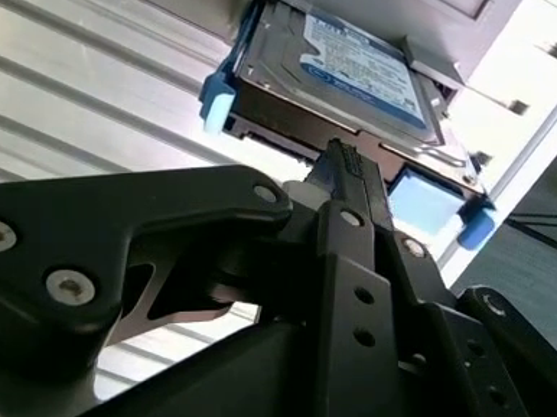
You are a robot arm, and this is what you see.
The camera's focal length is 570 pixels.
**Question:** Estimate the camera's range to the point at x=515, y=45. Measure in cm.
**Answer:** 33.2 centimeters or so.

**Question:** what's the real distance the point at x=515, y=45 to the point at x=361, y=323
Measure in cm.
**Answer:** Estimated: 30.0 centimeters.

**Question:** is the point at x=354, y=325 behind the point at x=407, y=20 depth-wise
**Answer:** no

